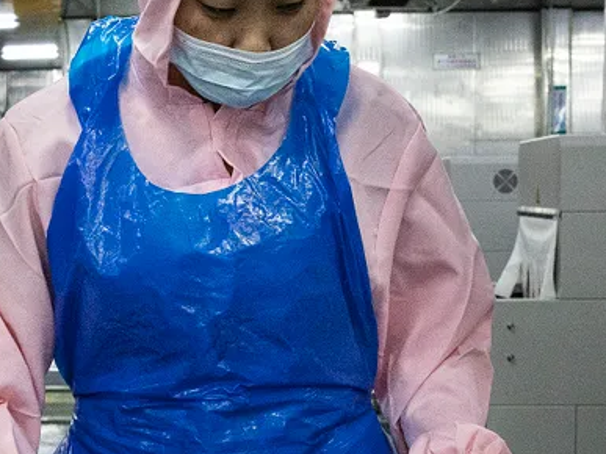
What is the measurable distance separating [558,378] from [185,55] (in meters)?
2.74

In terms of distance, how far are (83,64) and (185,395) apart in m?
0.41

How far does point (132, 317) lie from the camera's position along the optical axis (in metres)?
1.31

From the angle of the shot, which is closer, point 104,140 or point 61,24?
point 104,140

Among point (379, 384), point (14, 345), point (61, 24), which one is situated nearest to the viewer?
point (14, 345)

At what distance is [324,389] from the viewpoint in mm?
1377

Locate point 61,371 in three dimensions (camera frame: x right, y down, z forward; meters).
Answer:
(-0.29, 0.17, 1.43)

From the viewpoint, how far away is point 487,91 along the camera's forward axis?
1480 cm

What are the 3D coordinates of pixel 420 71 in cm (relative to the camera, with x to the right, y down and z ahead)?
(136, -185, 1472)

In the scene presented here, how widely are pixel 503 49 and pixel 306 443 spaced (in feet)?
45.5

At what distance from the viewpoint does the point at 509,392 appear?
12.7 feet

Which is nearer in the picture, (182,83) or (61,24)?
(182,83)

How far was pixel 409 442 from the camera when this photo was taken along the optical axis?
143 centimetres

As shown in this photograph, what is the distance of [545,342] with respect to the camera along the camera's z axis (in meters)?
3.84

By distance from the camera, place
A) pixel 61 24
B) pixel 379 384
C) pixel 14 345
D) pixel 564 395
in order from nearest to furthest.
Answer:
1. pixel 14 345
2. pixel 379 384
3. pixel 564 395
4. pixel 61 24

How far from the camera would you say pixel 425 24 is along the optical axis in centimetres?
1472

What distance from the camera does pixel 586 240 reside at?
12.5 ft

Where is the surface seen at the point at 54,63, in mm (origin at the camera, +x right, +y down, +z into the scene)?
(-3473, -2287, 16568)

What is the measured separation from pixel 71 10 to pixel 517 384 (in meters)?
11.0

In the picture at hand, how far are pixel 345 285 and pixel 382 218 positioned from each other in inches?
3.5

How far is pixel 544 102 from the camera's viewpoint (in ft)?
48.1

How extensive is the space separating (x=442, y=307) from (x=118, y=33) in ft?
1.69

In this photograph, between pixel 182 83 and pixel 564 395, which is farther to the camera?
pixel 564 395
